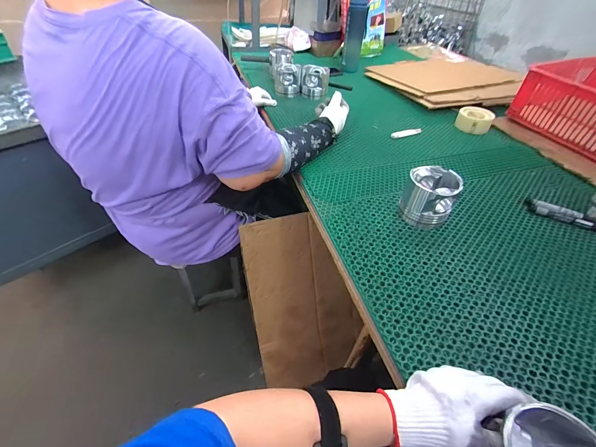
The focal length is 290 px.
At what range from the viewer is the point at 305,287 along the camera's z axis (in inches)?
36.29

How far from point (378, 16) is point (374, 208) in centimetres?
111.8

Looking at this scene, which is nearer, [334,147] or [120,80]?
[120,80]

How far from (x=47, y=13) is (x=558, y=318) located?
3.129ft

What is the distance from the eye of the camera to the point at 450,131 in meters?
0.843

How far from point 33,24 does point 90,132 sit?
0.673 ft

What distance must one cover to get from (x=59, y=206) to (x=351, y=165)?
1.026 m

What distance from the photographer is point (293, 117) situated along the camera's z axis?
92.0 cm

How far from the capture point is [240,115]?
1.809 ft

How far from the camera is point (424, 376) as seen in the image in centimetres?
33.0

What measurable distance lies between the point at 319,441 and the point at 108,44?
2.048 ft

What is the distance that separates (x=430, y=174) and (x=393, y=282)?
231mm

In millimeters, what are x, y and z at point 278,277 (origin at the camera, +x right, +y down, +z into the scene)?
(-61, 166, 888)

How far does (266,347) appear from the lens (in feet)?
3.037

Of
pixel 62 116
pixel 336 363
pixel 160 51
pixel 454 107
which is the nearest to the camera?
pixel 160 51

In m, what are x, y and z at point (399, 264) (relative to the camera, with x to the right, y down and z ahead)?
(0.176, 0.071, 0.502)

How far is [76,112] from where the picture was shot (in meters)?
0.519

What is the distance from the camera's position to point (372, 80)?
1.105 m

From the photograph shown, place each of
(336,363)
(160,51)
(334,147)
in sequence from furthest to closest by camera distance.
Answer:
1. (336,363)
2. (334,147)
3. (160,51)

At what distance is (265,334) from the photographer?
913mm

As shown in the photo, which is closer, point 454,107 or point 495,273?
point 495,273

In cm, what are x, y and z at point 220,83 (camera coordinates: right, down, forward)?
(-14.0, -25.2, 52.0)

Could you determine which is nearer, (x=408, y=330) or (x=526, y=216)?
(x=408, y=330)
